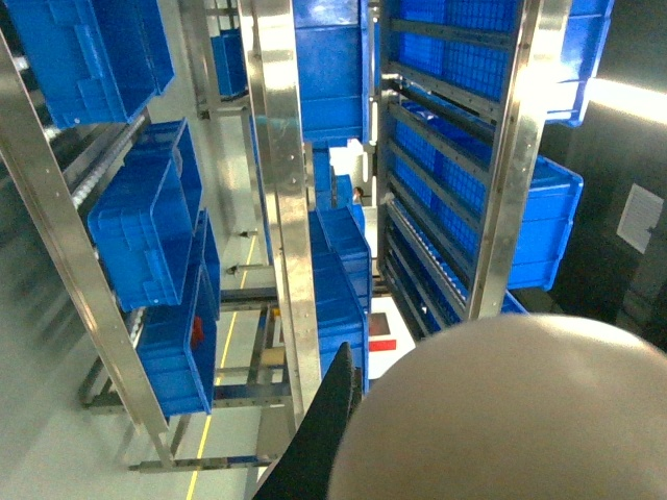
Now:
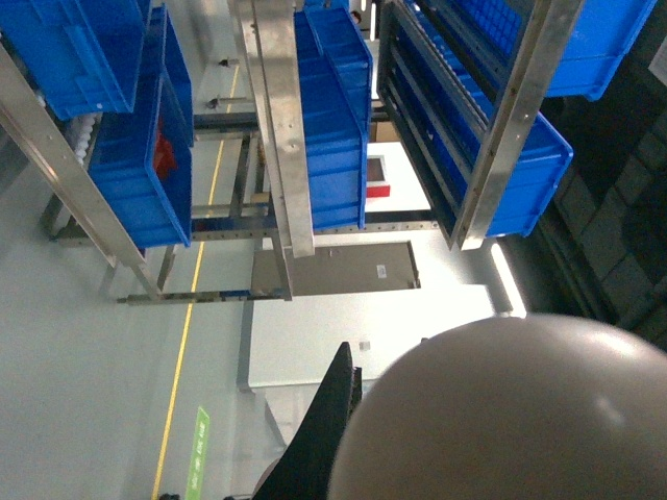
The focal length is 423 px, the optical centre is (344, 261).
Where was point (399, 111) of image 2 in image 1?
[396, 285]
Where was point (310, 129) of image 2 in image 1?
[321, 315]
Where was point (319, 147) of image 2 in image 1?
[328, 330]
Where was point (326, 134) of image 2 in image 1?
[334, 319]
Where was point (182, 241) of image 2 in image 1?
[205, 409]
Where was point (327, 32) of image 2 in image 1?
[335, 228]
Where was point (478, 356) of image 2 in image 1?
on the gripper
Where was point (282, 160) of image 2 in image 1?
[298, 342]
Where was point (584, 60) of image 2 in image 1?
[529, 265]
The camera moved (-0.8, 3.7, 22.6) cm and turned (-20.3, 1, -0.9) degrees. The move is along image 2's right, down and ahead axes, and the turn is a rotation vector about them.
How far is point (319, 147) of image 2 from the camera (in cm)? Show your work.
Match in image 1: (328, 330)
Lens distortion: small
With the camera's turn undone = (328, 330) rotated by (20.3, -1, 0.9) degrees = (321, 178)
Shift in y = 178 - 147 = 31 px
Pixels from centre = 178 - 261 = -83 px
Depth = (focal length * move down - pixels from centre * move ahead) / shift = (423 * 3.7 - (-83) * 22.6) / 31 = (1565.1 - (-1875.8)) / 31 = 3440.9 / 31 = 111.0 cm
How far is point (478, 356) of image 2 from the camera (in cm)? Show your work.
Match in image 1: it moves with the camera, so can't triangulate
Estimated depth ≈ 7.3 cm
